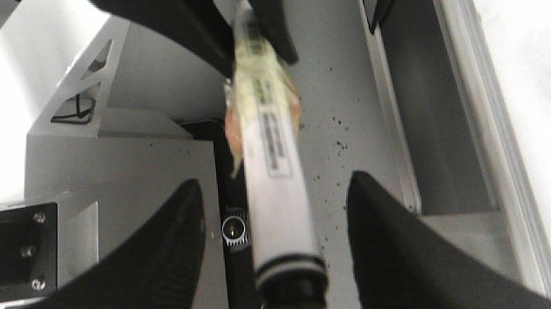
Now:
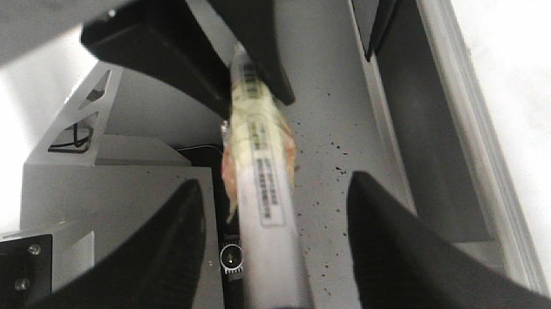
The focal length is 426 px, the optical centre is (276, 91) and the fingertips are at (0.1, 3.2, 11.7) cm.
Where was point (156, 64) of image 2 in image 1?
[160, 18]
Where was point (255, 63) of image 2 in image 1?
[258, 20]
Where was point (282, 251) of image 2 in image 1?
[289, 201]
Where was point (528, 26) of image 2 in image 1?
out of view
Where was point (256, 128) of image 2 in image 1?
[261, 84]
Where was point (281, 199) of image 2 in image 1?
[288, 152]
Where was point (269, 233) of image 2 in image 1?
[277, 184]
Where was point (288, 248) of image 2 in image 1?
[296, 200]
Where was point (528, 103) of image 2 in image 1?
[540, 70]
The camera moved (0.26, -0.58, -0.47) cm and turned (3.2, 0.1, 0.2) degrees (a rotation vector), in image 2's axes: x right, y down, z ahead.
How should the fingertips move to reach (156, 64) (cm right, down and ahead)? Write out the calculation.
Same point in image 1: (160, 18)
Lens distortion: small
Without the rotation = (160, 18) rotated by (-3.2, -0.1, -0.2) degrees = (160, 43)
Disparity in y = 43 − 64 = -21 px
Pixels from centre = 43 − 91 = -48 px
Depth = (focal length × move down − pixels from centre × move ahead) ÷ disparity = (426 × (-0.58) − (-48) × (-0.47)) ÷ (-21) = (-247.08 − 22.56) ÷ (-21) = -269.64 ÷ (-21) = 12.8 cm
Right of the camera = (x − centre x) × depth ÷ focal length = (156 − 276) × 12.8 ÷ 426 = -3.6 cm
Down from the camera = (y − centre y) × depth ÷ focal length = (64 − 91) × 12.8 ÷ 426 = -0.8 cm
Offset = (right, down, depth) − fingertips = (-3.6, -0.8, 12.8) − (0.1, 3.2, 11.7) = (-3.7, -4.0, 1.1) cm
Between the fingers? no
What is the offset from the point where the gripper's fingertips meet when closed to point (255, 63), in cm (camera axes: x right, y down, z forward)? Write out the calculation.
Same point in image 1: (258, 20)
Lens distortion: small
Without the rotation = (258, 20) rotated by (-3.2, -0.1, -0.2) degrees = (257, 44)
Disparity in y = 44 − 63 = -19 px
Pixels from centre = 44 − 91 = -47 px
Depth = (focal length × move down − pixels from centre × move ahead) ÷ disparity = (426 × (-0.58) − (-47) × (-0.47)) ÷ (-19) = (-247.08 − 22.09) ÷ (-19) = -269.17 ÷ (-19) = 14.2 cm
Right of the camera = (x − centre x) × depth ÷ focal length = (255 − 276) × 14.2 ÷ 426 = -0.7 cm
Down from the camera = (y − centre y) × depth ÷ focal length = (63 − 91) × 14.2 ÷ 426 = -0.9 cm
Offset = (right, down, depth) − fingertips = (-0.7, -0.9, 14.2) − (0.1, 3.2, 11.7) = (-0.8, -4.1, 2.5) cm
Between the fingers? no
